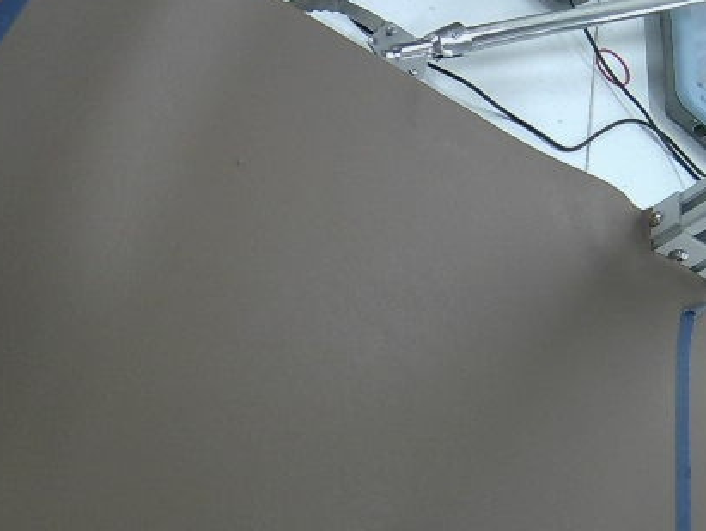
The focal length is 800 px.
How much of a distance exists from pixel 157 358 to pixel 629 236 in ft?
1.008

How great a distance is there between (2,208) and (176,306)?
7.7 cm

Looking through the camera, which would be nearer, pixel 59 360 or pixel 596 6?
pixel 59 360

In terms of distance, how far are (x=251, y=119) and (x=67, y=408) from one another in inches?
6.77

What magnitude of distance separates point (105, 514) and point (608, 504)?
243 mm

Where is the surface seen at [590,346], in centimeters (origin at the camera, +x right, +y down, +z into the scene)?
(12.7, 4.4, 43.5)

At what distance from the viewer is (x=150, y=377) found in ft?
1.004

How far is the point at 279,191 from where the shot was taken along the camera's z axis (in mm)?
380

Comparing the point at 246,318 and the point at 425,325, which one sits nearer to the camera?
the point at 246,318

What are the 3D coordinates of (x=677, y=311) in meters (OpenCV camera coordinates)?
(0.192, 0.028, 0.484)

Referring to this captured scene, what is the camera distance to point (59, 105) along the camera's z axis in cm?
34.2

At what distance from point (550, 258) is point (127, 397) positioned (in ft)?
0.831

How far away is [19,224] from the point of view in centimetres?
30.9

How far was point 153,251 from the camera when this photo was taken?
13.08 inches

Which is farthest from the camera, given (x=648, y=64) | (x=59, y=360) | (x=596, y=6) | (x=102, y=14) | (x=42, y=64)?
(x=648, y=64)

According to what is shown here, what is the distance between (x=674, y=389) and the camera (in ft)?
1.484

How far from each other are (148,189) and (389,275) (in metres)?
0.121

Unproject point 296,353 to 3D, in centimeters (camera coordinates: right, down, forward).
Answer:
(-2.5, 3.8, 34.4)

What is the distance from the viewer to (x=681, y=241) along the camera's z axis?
48.2 cm

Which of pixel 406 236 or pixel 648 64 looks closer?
pixel 406 236

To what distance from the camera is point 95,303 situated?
12.17 inches

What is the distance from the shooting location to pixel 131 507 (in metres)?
0.280

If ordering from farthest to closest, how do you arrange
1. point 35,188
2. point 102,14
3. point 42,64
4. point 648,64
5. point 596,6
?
point 648,64
point 596,6
point 102,14
point 42,64
point 35,188
